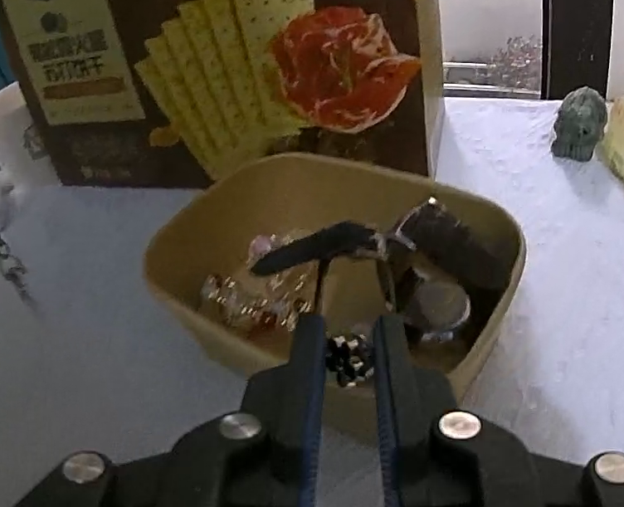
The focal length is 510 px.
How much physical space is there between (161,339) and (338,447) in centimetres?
11.8

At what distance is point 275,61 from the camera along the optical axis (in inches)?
11.09

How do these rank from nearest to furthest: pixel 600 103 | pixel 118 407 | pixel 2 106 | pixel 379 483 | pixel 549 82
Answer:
pixel 379 483 < pixel 118 407 < pixel 600 103 < pixel 2 106 < pixel 549 82

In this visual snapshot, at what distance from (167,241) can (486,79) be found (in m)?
1.650

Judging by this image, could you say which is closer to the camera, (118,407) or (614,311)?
(614,311)

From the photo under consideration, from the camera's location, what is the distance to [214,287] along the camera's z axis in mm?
267

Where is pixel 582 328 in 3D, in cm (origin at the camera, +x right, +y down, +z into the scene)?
(12.9, 3.9, 21.9)

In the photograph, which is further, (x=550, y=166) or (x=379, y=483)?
(x=550, y=166)

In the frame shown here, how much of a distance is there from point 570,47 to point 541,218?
0.270 m

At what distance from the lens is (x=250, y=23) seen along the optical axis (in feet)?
0.879

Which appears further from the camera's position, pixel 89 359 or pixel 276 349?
pixel 89 359

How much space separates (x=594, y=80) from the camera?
445 mm

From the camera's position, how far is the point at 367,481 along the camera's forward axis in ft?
0.629

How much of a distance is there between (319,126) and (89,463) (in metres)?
0.263

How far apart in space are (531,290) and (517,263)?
67mm

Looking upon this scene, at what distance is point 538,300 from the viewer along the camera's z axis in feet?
0.780

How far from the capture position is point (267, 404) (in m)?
0.093

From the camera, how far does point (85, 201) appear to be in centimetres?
39.1

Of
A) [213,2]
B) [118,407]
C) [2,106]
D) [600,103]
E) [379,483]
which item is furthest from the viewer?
[2,106]

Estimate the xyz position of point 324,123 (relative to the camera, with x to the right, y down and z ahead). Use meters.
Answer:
(0.007, -0.079, 0.302)

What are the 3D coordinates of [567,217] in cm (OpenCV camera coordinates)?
(15.2, -1.8, 27.5)

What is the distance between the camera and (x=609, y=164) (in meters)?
0.295

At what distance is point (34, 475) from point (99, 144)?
0.830 feet
